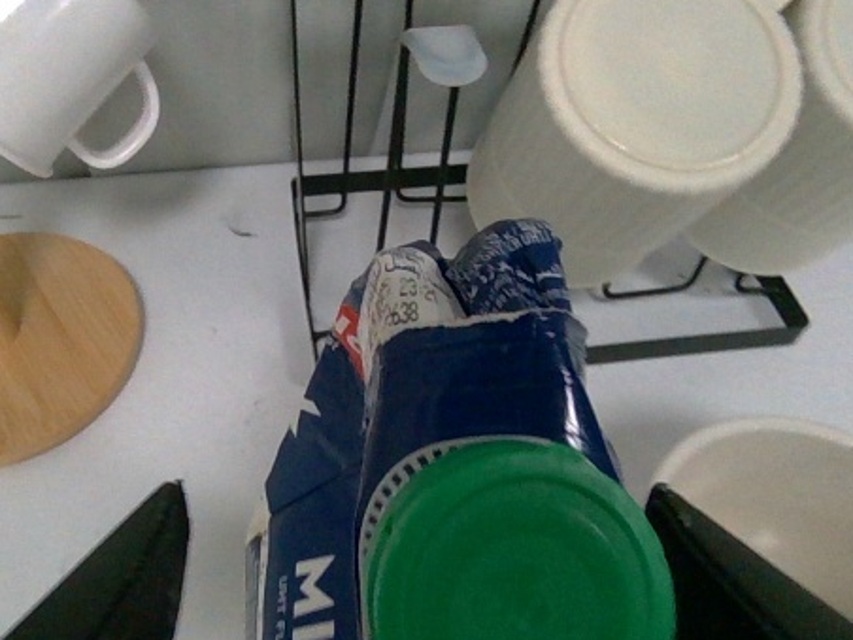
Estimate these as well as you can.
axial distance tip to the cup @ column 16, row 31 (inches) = 6.5
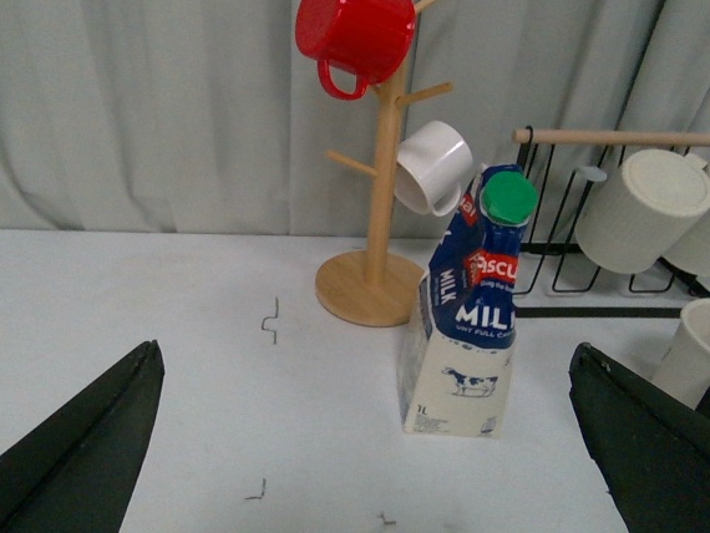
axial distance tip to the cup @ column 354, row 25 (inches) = 12.2
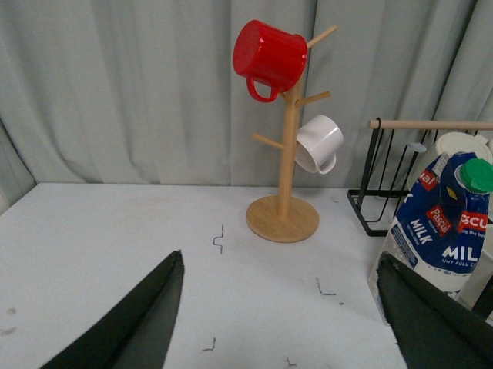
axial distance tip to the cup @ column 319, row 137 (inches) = 14.4
